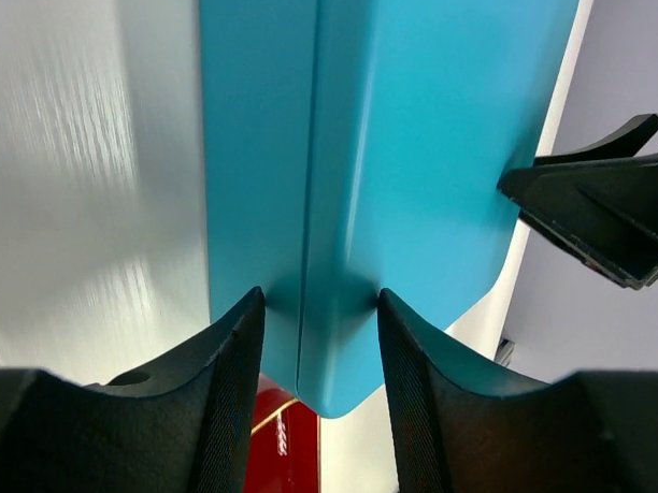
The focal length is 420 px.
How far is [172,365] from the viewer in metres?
0.082

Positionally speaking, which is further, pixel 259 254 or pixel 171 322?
pixel 171 322

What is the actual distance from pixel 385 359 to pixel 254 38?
0.344ft

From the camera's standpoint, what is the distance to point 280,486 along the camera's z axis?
0.269 meters

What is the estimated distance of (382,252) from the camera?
0.140 metres

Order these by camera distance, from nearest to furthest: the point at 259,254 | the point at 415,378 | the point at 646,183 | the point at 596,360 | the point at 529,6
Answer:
the point at 415,378, the point at 259,254, the point at 529,6, the point at 646,183, the point at 596,360

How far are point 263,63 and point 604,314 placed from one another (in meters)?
0.707

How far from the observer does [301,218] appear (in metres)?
0.126

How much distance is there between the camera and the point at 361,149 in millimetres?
111

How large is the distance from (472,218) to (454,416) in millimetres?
147

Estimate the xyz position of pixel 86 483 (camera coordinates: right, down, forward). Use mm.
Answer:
(-26, 26, 45)

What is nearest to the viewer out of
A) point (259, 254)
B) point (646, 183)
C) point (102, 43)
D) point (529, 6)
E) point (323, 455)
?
point (102, 43)

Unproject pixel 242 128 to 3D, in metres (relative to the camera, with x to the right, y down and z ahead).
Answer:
(-0.027, -0.037, 0.133)

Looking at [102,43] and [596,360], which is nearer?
[102,43]

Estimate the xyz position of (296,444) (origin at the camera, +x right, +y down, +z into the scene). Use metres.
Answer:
(-0.020, 0.121, 0.257)

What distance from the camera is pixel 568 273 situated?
663mm

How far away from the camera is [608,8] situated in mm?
534

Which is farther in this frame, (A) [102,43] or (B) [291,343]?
(B) [291,343]

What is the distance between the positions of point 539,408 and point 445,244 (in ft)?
0.467

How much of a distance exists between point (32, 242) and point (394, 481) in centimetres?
46.5

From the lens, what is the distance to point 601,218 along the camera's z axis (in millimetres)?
206

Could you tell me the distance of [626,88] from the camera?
21.52 inches
